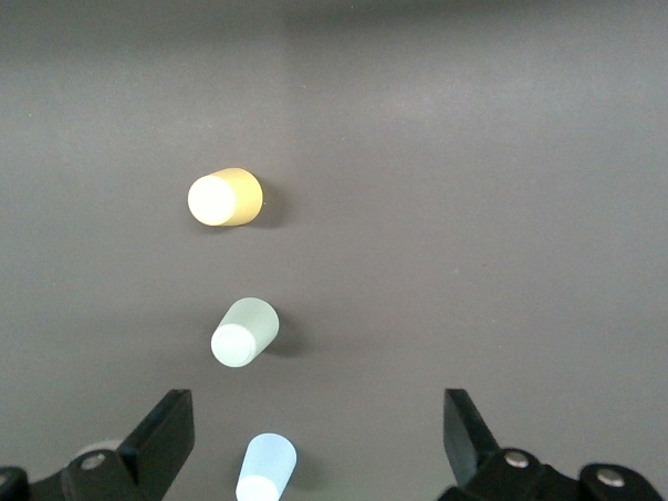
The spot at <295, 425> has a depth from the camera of 62.6 cm.
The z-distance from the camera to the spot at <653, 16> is 49.2 cm.
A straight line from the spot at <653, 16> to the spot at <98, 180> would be 71.9 cm long.
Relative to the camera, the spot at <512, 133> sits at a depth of 52.8 cm.
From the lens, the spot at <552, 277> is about 55.6 cm away.
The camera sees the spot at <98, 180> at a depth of 58.2 cm.
